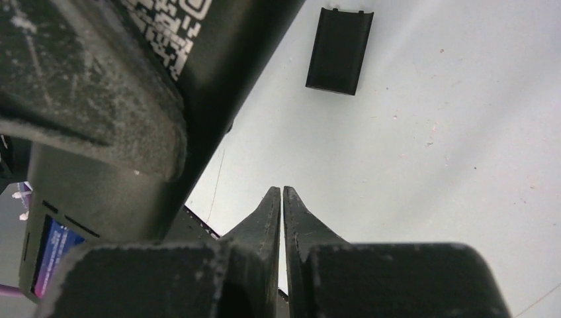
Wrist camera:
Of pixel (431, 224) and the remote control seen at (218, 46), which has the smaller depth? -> The remote control seen at (218, 46)
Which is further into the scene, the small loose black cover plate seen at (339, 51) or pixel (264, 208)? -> The small loose black cover plate seen at (339, 51)
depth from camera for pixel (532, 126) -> 7in
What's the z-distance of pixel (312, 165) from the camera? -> 9in
